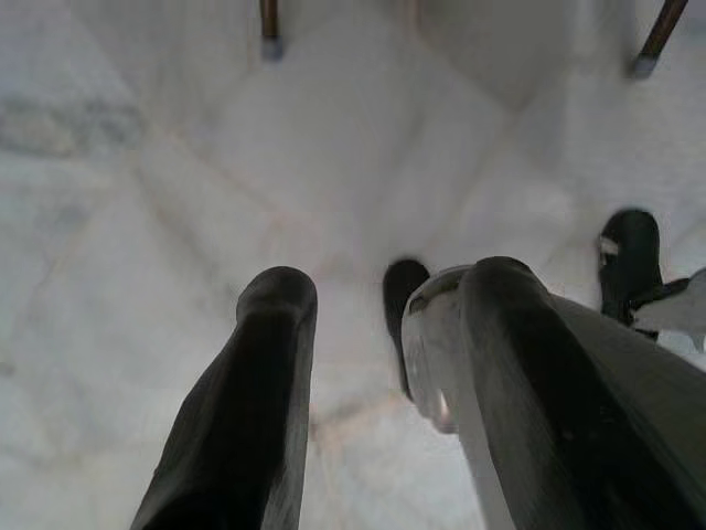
Q: What's the straight distance from the spot at pixel (x=519, y=307) over to the spot at pixel (x=127, y=257)? Answer in m.
A: 0.600
Q: For this image, determine the depth of the spot at pixel (x=519, y=307). Answer in m.
A: 0.080
Q: I'd like the distance from the camera to the spot at pixel (x=661, y=266). Answer in m.
A: 0.560
Q: I'd like the distance from the camera to the spot at pixel (x=127, y=475). Answer in m.
A: 0.615
Q: Say the depth of the spot at pixel (x=682, y=181). Answer in m.
A: 0.546
Q: What distance separates the spot at pixel (x=388, y=326) from the camera? Answer in m.
A: 0.576
